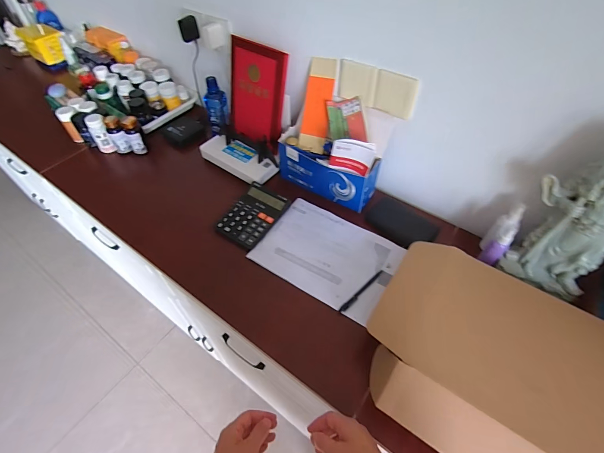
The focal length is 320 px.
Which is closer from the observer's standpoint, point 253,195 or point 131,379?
point 253,195

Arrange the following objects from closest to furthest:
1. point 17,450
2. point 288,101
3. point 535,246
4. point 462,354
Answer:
1. point 462,354
2. point 535,246
3. point 288,101
4. point 17,450

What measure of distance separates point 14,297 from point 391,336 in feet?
6.08

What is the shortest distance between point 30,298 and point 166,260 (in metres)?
1.34

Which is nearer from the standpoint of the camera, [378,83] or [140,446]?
[378,83]

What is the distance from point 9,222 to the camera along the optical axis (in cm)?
171.1

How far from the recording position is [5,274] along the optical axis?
1.61 metres

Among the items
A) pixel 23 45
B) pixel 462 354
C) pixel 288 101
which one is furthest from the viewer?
pixel 23 45

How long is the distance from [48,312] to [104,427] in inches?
26.21

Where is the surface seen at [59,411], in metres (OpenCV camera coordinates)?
(-0.932, 0.713, 1.218)

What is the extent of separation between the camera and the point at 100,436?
1159 mm

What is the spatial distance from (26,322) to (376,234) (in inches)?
65.78

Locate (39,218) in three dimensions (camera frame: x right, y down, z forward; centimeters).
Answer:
(-139.2, -4.5, 167.6)

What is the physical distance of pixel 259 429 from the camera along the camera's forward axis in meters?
0.43

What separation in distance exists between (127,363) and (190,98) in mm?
1089

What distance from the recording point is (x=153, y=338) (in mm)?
1370

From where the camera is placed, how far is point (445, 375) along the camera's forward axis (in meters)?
0.50

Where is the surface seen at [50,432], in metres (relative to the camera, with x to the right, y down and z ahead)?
(-0.931, 0.760, 1.170)

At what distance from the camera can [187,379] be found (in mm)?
1253

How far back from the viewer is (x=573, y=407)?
42.3cm

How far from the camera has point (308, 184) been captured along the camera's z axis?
2.666ft

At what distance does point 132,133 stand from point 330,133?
1.830 feet

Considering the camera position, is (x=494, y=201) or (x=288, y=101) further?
(x=288, y=101)
